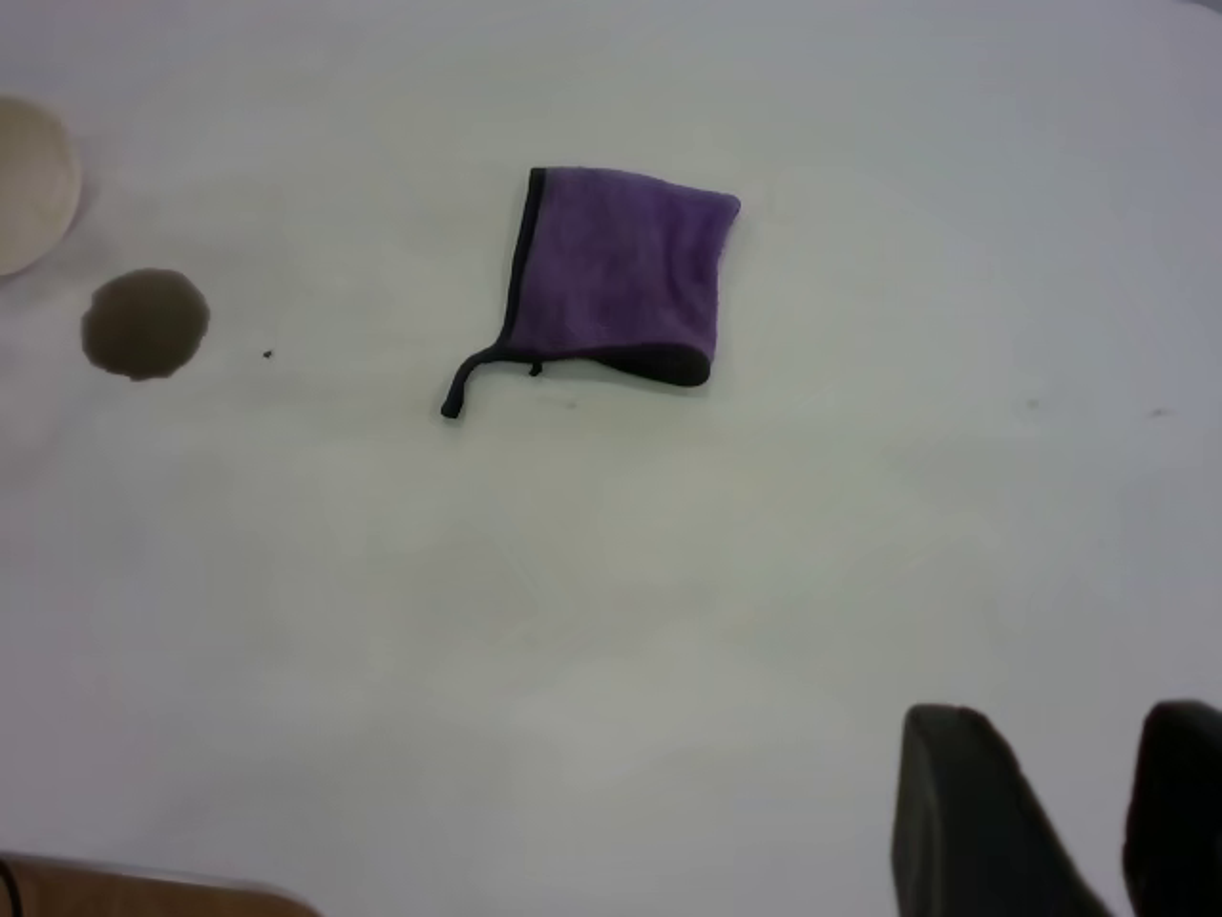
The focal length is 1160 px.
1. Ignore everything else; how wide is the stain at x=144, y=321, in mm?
The stain at x=144, y=321: about 59 millimeters.
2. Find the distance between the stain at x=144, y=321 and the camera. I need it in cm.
Roughly 57.3 centimeters from the viewpoint.
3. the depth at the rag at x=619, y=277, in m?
I'd estimate 0.578 meters.
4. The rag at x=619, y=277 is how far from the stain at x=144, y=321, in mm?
Around 234 millimeters.
